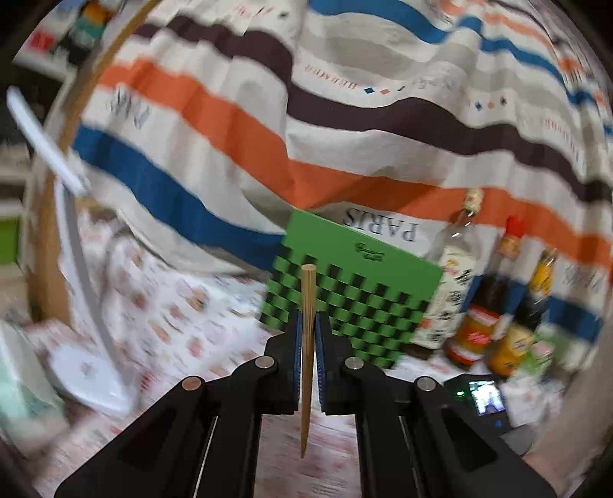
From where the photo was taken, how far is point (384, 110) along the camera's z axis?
0.268 m

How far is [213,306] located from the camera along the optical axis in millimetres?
289

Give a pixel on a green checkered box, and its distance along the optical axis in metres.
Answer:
[356, 284], 0.235 metres

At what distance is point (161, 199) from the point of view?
272 millimetres

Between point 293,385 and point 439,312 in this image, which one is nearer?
point 293,385

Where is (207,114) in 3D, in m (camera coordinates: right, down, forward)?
(-0.136, -0.197, 0.265)

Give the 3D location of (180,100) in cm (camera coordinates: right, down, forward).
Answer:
(-18.2, -22.7, 25.2)

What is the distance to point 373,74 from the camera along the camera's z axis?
29.6 centimetres

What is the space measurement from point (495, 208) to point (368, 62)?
1.037 feet

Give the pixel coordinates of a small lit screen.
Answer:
[485, 397]

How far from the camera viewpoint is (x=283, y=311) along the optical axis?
0.824 ft

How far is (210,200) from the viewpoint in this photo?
0.289 m

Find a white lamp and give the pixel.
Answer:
(88, 368)

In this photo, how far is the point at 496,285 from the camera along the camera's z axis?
0.881 ft

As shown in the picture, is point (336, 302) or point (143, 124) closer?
point (336, 302)

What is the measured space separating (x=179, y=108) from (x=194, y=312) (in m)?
0.294

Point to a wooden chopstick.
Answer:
(307,345)

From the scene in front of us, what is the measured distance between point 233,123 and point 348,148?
0.150 metres

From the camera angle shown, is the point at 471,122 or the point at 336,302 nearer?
the point at 336,302

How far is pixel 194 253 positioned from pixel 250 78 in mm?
252

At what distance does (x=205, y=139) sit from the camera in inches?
10.71

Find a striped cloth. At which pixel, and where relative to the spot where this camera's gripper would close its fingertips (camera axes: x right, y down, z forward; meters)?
(268, 126), offset (-0.046, -0.200, 0.137)
